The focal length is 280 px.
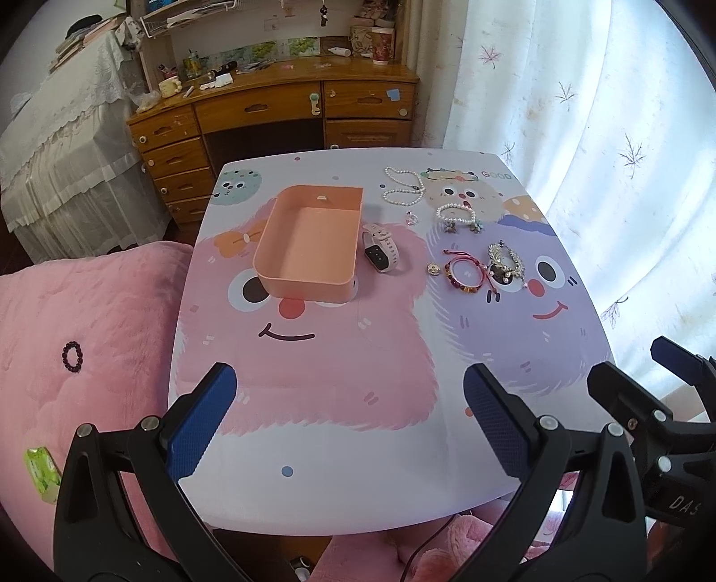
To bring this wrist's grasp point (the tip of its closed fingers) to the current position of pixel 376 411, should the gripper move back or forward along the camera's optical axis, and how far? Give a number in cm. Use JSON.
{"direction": "forward", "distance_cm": 14.8}

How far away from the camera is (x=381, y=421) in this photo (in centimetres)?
27.3

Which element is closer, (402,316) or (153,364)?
(402,316)

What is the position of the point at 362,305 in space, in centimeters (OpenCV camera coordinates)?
(1.4, 3.1, 35.1)

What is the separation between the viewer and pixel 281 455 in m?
0.248

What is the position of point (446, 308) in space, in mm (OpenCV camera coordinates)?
(125, 36, 350)

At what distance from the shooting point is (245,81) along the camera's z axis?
773mm

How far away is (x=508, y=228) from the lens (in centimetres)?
43.7

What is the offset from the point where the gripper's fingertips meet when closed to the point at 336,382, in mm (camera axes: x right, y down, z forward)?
(-17, 79, 167)

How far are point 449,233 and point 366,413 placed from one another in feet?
0.989

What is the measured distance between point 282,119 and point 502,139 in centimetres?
76.2

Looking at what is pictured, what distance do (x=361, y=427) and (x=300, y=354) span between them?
0.110 m

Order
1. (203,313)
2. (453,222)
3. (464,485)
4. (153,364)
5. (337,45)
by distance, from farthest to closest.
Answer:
(337,45) > (153,364) > (453,222) > (203,313) > (464,485)

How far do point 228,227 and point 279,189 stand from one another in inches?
4.80

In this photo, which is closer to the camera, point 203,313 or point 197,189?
point 203,313

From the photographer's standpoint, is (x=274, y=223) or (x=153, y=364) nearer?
(x=274, y=223)

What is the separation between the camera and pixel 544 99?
35.0 centimetres

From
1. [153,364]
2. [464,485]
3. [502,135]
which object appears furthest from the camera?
[502,135]

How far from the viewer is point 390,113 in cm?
89.4

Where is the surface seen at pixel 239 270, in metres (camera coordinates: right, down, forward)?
(-0.165, -0.017, 0.381)

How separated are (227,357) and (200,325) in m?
0.065

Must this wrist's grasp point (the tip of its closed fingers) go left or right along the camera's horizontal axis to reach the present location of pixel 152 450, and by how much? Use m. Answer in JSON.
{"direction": "left", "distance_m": 0.056}

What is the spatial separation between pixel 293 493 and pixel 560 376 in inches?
14.61

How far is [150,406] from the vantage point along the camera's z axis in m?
0.408

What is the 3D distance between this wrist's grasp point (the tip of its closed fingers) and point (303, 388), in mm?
191

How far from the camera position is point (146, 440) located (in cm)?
5.4

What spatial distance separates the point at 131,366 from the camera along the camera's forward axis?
425 millimetres
